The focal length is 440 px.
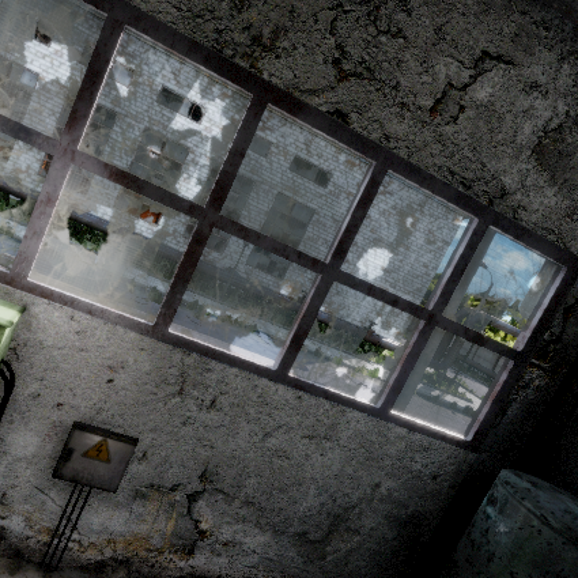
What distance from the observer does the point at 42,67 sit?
22.2 metres

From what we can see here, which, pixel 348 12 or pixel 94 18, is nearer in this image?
pixel 348 12

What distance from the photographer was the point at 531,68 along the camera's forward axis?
448cm

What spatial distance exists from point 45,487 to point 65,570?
39.0 inches

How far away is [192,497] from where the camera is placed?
4.43 m

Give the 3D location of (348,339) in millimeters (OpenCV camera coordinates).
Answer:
(3782, 3362, 29835)

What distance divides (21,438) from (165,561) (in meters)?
2.05

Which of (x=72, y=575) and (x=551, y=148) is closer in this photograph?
(x=72, y=575)

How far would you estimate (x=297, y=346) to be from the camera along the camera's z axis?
4443 millimetres

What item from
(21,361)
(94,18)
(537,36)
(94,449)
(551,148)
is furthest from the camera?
(94,18)

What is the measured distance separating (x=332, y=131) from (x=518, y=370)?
3528mm

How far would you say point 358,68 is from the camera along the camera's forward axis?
155 inches

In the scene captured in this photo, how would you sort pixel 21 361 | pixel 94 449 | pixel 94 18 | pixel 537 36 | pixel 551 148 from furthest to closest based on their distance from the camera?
pixel 94 18, pixel 551 148, pixel 537 36, pixel 94 449, pixel 21 361

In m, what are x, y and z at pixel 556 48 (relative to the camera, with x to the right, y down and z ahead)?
(2.51, -2.30, 4.51)

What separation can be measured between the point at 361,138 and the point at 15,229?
57.2 feet

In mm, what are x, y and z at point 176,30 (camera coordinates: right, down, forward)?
(-929, -2096, 3429)

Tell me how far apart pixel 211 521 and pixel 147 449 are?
1.14m

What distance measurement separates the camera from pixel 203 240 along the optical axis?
3.89 metres

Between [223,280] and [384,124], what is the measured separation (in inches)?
791

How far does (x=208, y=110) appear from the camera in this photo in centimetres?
2551

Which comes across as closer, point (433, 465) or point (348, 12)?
point (348, 12)

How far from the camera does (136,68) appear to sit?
77.8 feet

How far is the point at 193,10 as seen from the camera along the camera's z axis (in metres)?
3.40
